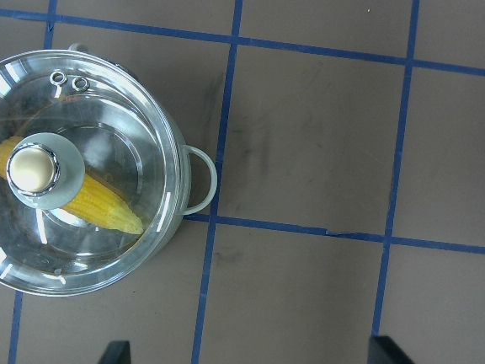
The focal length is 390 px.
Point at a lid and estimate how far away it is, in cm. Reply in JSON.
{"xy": [57, 138], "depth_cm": 34.5}
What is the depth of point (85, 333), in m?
0.522
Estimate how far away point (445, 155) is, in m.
0.525
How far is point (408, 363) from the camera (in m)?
0.122
